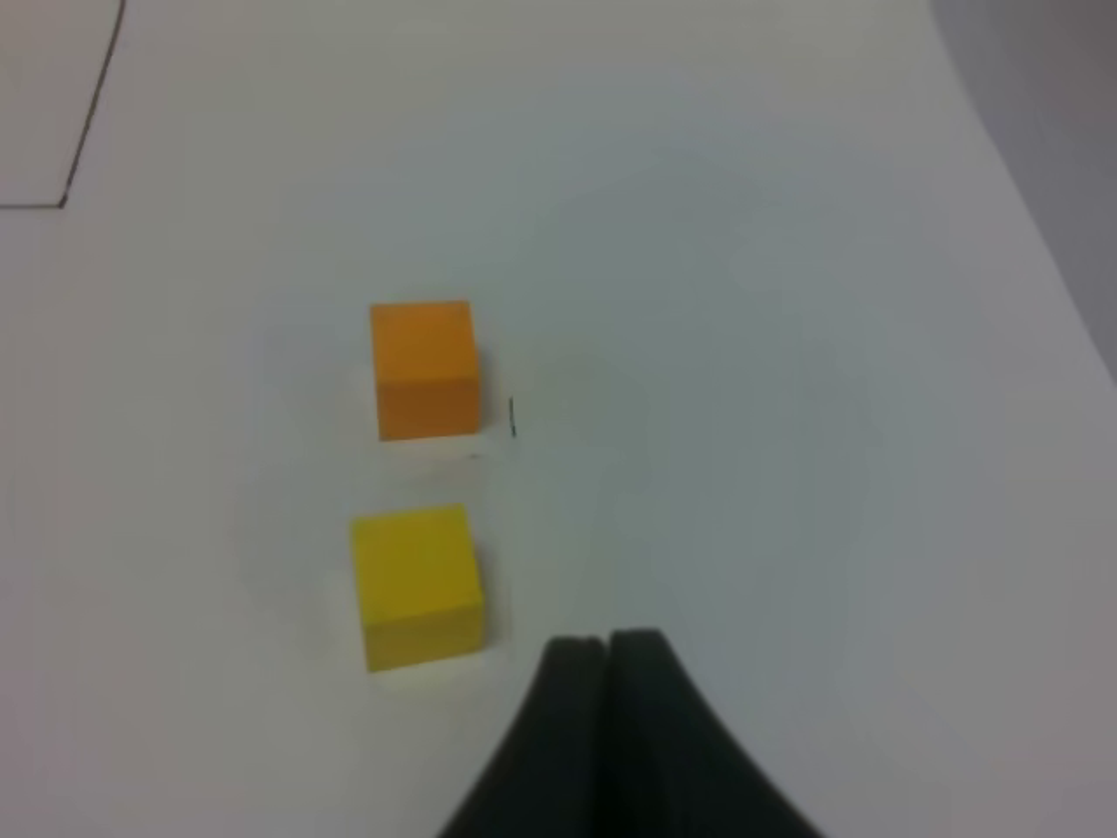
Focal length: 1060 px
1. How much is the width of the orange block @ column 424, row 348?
approximately 1.6 inches
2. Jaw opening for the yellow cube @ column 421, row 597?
approximately 1.6 inches
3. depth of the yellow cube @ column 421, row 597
approximately 14.1 inches
